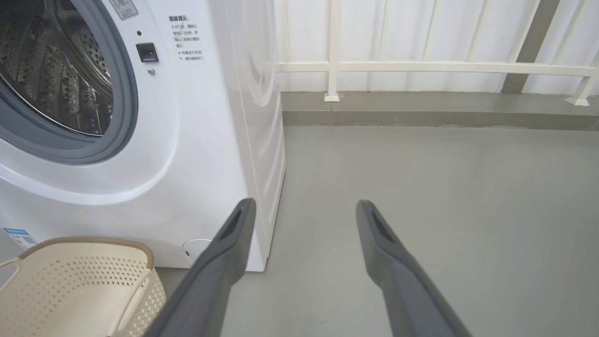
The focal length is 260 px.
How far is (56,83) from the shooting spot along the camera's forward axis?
534mm

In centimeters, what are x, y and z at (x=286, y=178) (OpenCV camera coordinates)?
(-4.0, 3.1, 81.4)

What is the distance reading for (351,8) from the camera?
944 millimetres

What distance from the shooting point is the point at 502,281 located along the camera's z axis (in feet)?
1.672

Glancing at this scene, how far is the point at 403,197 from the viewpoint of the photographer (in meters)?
0.723

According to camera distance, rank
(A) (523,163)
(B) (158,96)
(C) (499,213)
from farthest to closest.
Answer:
1. (A) (523,163)
2. (C) (499,213)
3. (B) (158,96)

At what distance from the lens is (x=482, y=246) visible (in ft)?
1.899

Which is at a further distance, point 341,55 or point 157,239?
point 341,55

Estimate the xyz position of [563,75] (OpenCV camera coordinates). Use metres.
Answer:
(1.101, -0.389, 1.007)

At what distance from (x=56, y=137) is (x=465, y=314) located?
80.7 cm

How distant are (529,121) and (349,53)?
77.0 cm

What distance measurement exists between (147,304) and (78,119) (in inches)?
15.27

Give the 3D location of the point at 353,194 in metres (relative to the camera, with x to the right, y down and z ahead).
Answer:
(0.159, 0.075, 0.743)

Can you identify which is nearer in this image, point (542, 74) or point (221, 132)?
point (221, 132)

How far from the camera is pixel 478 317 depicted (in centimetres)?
46.1

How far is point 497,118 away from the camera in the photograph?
996 millimetres

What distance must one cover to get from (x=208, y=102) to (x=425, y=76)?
43.22 inches

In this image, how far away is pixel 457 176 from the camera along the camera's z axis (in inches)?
30.74

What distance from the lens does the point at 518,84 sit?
1.096 metres

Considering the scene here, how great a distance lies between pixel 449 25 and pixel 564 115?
22.75 inches

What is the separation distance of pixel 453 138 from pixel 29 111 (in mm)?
1190

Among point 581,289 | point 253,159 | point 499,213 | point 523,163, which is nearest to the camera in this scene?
point 253,159
